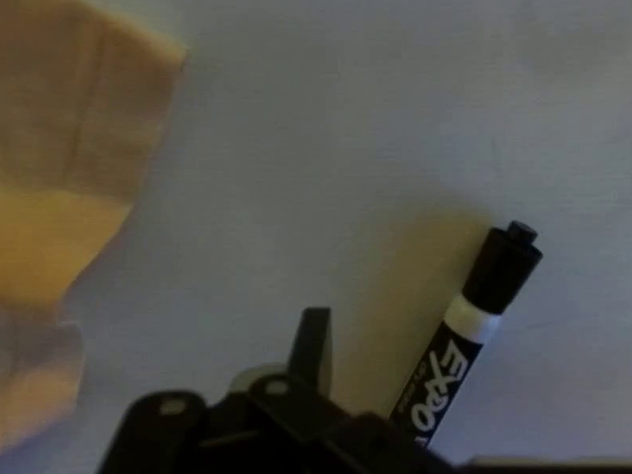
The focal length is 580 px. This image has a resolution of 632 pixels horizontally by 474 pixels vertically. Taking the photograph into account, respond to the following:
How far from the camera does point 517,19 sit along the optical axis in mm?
166

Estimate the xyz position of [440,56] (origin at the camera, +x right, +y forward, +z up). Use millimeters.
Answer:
(37, 171, 54)

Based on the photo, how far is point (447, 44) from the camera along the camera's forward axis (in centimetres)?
17.0

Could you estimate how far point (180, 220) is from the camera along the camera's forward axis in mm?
193

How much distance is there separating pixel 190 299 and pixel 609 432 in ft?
0.541

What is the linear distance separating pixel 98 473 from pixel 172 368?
0.394 feet

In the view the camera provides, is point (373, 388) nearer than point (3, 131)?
No

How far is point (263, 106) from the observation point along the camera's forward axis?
0.179 m

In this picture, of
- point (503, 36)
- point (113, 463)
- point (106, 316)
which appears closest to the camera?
point (113, 463)

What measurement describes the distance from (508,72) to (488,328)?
3.24 inches

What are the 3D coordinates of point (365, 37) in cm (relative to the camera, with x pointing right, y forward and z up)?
(1.5, 17.1, 5.8)

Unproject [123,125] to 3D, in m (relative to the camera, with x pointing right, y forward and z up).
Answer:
(-0.056, 0.179, 0.033)

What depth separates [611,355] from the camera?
202 millimetres

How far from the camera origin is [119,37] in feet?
0.558

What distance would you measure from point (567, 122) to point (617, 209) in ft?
0.115

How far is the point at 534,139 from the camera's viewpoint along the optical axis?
178 mm

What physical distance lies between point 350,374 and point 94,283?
92 millimetres

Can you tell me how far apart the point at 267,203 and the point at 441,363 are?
79mm

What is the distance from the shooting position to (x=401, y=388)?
0.695 feet

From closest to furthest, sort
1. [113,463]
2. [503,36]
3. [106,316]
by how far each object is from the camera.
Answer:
[113,463] < [503,36] < [106,316]

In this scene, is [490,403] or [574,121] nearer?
[574,121]

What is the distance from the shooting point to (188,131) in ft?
0.600

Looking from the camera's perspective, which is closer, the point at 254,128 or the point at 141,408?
the point at 141,408
